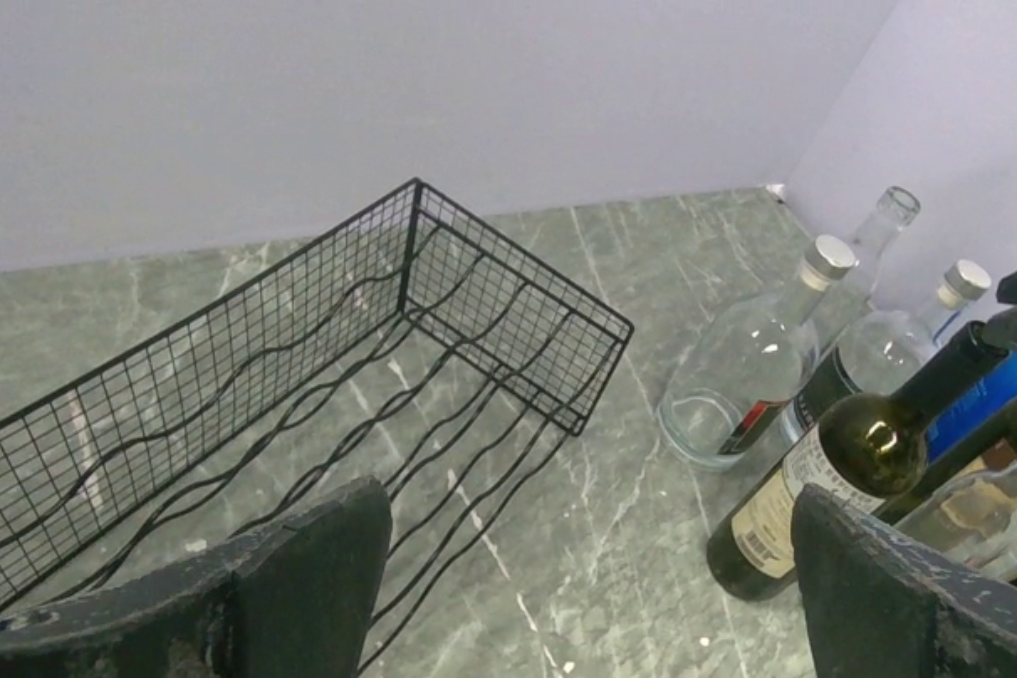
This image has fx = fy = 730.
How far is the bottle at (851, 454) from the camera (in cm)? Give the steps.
Physical size ~ 6.4 cm
Edge pixels: (822, 418), (886, 497)
Apparent size = sqrt((886 - 822)**2 + (497 - 418)**2) = 102 px
Depth = focal length * physical size / apparent size = 730 * 6.4 / 102 = 45.8 cm
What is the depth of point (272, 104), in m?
0.557
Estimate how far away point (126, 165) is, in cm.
53.3
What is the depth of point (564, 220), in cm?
80.9
